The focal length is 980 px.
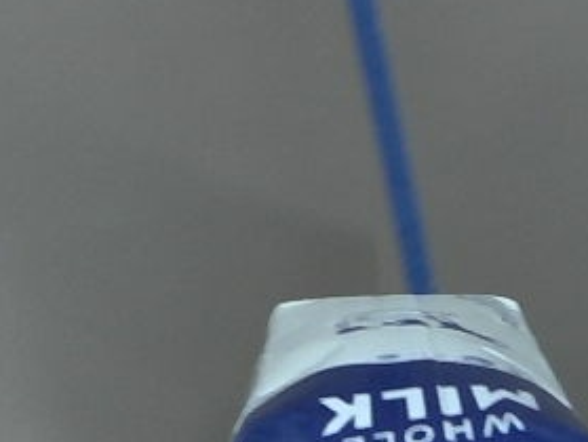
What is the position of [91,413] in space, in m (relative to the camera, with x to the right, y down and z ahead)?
(-0.076, 0.073, 0.383)

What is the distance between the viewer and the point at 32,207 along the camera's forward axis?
38.0 cm

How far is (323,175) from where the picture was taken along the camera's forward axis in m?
0.366

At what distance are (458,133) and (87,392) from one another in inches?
6.73

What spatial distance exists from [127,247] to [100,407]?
2.43 inches

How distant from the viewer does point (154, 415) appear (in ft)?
1.247

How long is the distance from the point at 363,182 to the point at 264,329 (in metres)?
0.067

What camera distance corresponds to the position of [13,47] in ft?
1.234

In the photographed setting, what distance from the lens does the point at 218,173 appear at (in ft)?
1.221

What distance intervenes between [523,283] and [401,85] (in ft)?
0.285

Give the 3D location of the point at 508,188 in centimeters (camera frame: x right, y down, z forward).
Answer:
(8.0, -1.2, 36.0)

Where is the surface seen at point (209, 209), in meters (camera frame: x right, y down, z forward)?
(-0.032, -0.005, 0.373)

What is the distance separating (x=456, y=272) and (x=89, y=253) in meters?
0.138

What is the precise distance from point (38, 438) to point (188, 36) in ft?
0.535

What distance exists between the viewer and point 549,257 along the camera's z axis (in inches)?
14.18

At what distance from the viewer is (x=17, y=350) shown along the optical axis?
0.385 m

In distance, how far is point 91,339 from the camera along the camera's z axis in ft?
1.251

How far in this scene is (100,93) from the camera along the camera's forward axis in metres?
0.374
